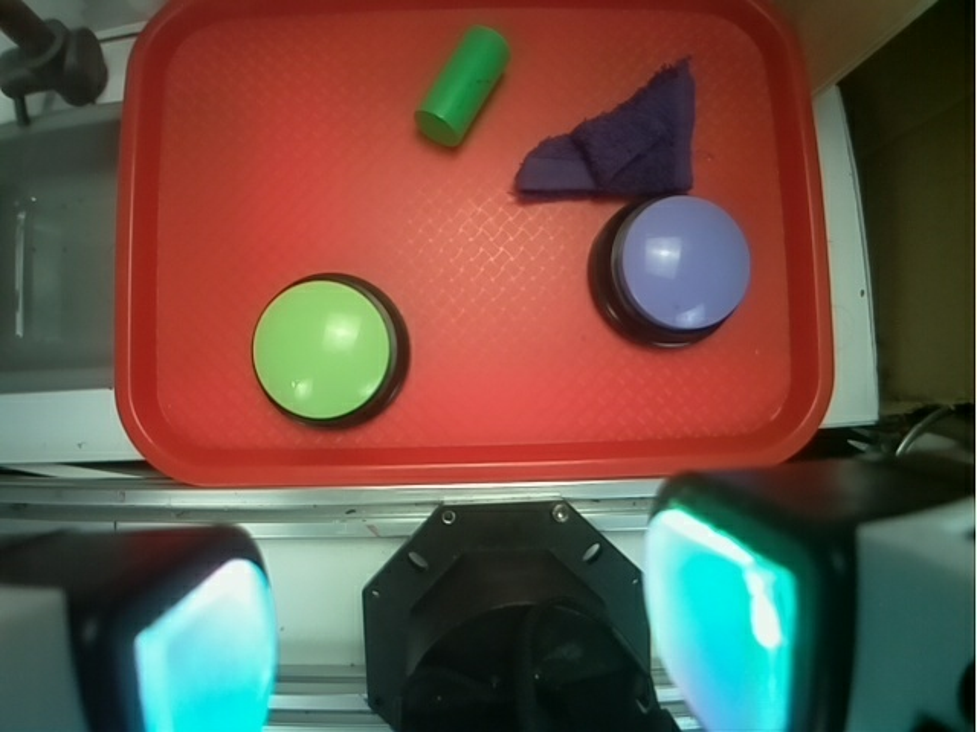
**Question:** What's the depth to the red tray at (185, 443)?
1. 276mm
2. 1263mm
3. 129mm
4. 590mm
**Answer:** 1

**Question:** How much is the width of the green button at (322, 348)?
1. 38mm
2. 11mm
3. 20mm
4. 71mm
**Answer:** 4

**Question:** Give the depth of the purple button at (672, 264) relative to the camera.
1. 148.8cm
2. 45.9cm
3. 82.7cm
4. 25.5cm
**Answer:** 4

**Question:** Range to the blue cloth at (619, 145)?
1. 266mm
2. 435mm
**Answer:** 1

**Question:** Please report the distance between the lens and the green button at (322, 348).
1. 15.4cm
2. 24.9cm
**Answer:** 2

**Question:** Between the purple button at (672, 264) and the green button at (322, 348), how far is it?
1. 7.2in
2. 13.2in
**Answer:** 1

